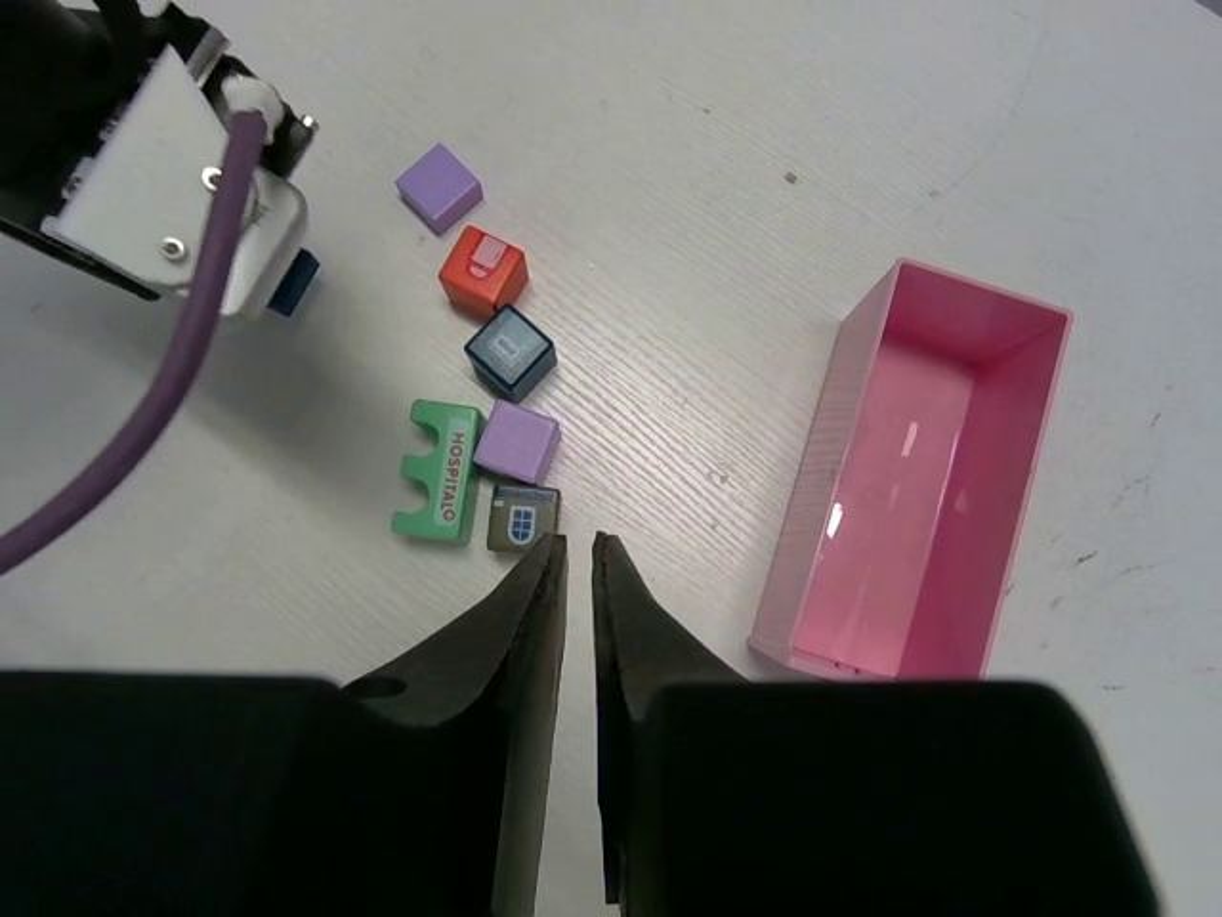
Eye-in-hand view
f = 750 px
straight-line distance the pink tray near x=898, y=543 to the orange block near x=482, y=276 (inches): 9
